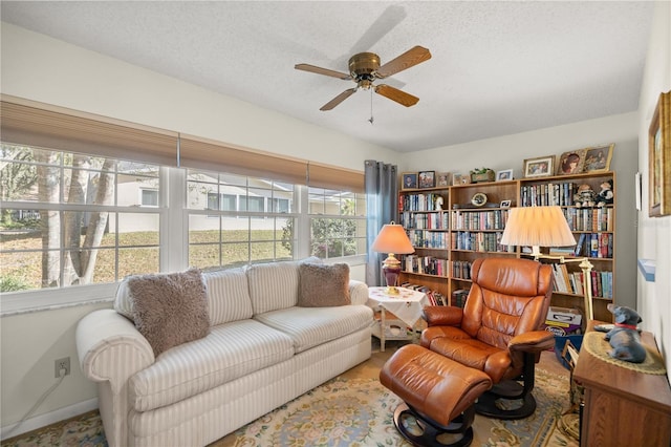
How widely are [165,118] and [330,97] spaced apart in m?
1.40

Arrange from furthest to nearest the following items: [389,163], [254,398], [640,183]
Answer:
[389,163], [640,183], [254,398]

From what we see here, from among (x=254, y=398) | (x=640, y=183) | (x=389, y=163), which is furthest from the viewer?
(x=389, y=163)

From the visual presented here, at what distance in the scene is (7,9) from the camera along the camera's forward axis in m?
1.67

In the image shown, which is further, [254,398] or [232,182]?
[232,182]

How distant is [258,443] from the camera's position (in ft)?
5.74

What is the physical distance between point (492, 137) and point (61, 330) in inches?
183

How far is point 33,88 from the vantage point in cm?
188

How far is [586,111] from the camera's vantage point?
3004mm

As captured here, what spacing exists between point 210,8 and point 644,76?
3.06 metres

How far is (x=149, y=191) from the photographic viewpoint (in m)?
2.45

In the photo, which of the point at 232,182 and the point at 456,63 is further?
the point at 232,182

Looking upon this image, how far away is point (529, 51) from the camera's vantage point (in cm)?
200

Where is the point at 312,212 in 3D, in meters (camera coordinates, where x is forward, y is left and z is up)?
(3.67, 0.28, 0.14)

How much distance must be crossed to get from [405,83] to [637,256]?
2.75m

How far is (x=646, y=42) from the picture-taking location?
1856 millimetres

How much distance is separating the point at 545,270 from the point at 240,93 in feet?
9.48

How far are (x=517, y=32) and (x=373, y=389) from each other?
8.52 feet

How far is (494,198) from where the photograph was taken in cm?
384

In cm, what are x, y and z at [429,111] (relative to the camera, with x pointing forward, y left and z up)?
(303, -95, 113)

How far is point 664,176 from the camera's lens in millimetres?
1085

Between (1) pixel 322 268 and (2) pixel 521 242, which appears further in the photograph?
(1) pixel 322 268

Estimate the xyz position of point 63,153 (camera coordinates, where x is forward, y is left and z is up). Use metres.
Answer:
(2.08, 1.90, 0.49)
